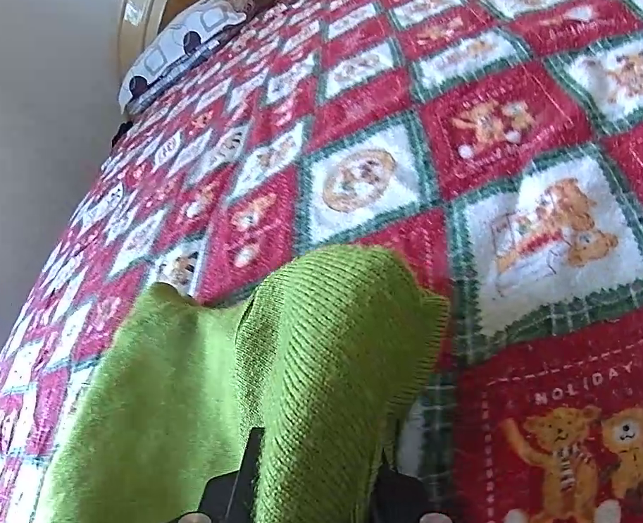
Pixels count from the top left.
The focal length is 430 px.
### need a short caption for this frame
Gripper at green fabric on a teddy bear blanket

### i need the depth for the surface at [200, 196]
Use centimeters.
Roughly 42.0 cm from the viewpoint.

### If you measured straight from the green garment located at [177, 407] to the surface at [392, 322] with a ruler, what would you get? Use centimeters.
It's about 13.7 cm.

### From where this photo was taken, how far away is the green garment located at [177, 407]? Use centimeters.
Close to 20.0 cm.

### Estimate the distance from the camera to the surface at [392, 322]. Use centimeters.
11.5 cm or so.

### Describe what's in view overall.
A gripper at the bottom edge is over a bright green piece of fabric with a ribbed knit section. It lies on a bed covered with a red, white and green patchwork blanket printed with teddy bears. A patterned pillow and a plain wall are visible toward the top left.

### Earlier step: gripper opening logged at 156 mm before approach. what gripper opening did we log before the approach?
The logged gripper opening was 156 mm.

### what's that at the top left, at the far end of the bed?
A white pillow with a dark pattern

